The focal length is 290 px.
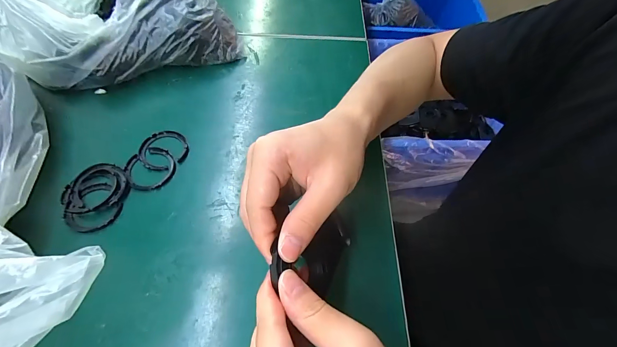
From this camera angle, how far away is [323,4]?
18.56 inches

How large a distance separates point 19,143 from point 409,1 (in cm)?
128.9

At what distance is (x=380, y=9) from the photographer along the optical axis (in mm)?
1143

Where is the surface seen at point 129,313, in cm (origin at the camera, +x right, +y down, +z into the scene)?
(-14.7, 11.5, 23.7)

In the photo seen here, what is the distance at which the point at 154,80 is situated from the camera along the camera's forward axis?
1.216 feet

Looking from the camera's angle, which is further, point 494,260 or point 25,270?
point 494,260

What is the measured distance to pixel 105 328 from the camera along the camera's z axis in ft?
0.762

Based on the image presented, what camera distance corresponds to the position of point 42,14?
0.996 ft

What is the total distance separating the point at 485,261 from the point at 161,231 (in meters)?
0.340

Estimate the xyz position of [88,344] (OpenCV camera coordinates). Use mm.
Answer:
(-175, 135, 229)

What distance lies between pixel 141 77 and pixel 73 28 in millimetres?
78

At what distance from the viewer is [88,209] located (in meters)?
0.275

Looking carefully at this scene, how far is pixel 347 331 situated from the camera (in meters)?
0.147

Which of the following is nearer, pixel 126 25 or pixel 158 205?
pixel 158 205

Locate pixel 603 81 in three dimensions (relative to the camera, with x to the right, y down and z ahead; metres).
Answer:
(0.204, -0.064, 0.199)

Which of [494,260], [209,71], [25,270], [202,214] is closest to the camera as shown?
[25,270]

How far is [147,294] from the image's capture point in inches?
9.63

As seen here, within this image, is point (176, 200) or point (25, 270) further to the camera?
point (176, 200)

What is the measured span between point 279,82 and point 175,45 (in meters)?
0.134

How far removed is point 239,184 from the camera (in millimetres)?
304

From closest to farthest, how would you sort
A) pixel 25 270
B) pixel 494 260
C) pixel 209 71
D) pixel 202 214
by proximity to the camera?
pixel 25 270 → pixel 202 214 → pixel 494 260 → pixel 209 71

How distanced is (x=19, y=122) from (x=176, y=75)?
0.166 m

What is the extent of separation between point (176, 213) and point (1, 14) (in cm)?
26.2
